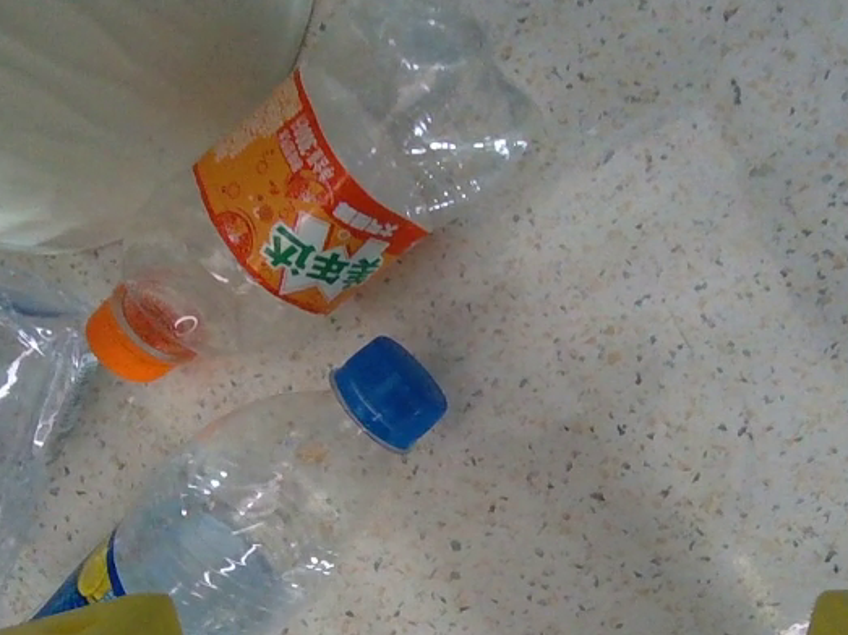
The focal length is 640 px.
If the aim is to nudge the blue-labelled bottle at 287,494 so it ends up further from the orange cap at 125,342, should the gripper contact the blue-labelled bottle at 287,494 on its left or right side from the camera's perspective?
Left.
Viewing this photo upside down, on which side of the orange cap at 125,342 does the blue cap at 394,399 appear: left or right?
Left.
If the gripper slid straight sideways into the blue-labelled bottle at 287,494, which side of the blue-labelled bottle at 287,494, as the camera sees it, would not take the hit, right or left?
Left.
